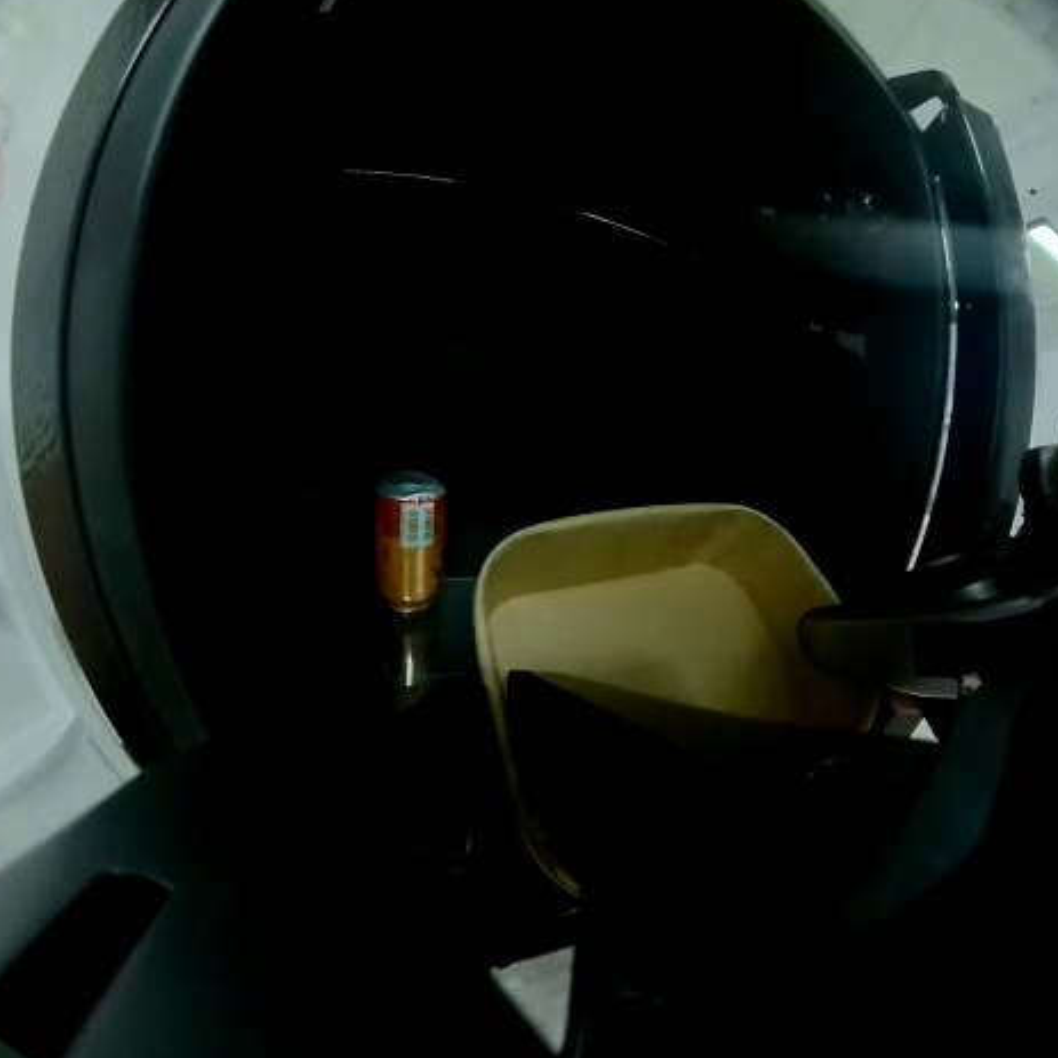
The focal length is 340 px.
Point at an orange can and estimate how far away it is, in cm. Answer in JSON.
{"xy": [410, 499], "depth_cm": 26.8}
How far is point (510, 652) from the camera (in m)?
0.141
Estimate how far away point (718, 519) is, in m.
0.145
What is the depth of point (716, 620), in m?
0.146
